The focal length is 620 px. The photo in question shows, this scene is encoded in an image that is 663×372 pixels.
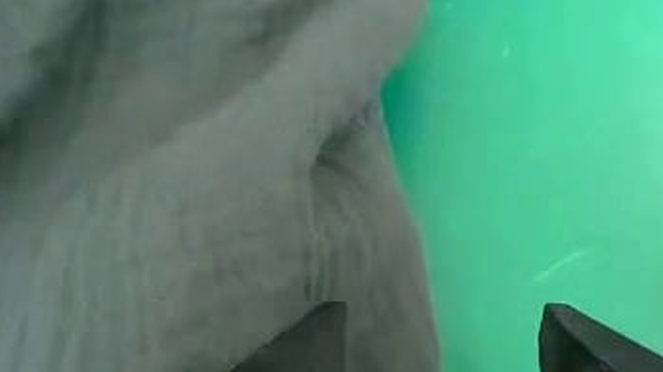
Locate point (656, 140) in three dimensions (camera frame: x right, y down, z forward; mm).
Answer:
(92, -13, 171)

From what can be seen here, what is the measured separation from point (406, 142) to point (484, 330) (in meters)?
0.056

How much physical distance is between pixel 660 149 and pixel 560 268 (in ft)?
0.155

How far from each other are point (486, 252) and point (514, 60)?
0.204 ft

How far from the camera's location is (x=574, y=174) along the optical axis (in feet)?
0.550

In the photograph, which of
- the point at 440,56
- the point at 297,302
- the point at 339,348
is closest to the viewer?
the point at 339,348

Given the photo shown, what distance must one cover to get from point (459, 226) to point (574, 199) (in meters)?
0.033

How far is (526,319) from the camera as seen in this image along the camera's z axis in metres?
0.152

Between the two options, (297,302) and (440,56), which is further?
(440,56)

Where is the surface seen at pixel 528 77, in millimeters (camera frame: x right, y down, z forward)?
(58, -32, 182)

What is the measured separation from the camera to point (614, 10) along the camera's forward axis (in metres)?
0.190

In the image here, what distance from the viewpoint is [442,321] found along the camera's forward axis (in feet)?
0.503

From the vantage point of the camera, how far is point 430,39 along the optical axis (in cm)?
18.9

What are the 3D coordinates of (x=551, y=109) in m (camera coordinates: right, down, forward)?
(0.064, -0.022, 0.177)

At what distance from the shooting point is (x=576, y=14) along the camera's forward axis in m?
0.190

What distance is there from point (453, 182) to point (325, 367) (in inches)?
3.83

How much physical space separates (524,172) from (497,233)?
0.066 ft

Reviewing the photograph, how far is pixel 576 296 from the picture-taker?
0.504 feet

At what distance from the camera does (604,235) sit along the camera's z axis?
6.29 inches

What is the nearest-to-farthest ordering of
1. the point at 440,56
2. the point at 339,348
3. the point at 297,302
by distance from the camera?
the point at 339,348 → the point at 297,302 → the point at 440,56

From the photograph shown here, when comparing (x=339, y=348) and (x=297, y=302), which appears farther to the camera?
(x=297, y=302)

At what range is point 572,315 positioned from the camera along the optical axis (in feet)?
0.305
